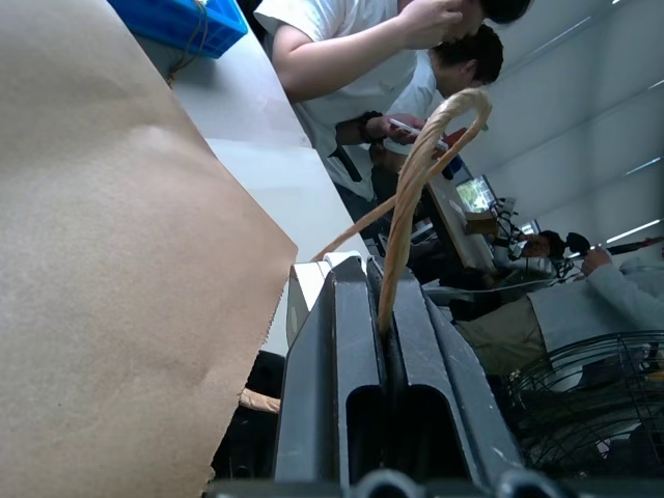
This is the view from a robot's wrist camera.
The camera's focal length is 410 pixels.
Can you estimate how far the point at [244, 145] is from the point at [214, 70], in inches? Approx. 4.2 inches.
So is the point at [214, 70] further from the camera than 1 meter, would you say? No.
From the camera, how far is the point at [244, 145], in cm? Approx. 47.0 centimeters.
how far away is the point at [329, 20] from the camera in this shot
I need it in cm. Approx. 81.4 centimeters.
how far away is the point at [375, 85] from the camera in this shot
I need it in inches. Approx. 35.7 inches.
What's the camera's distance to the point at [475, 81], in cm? Approx. 111.0 centimeters.
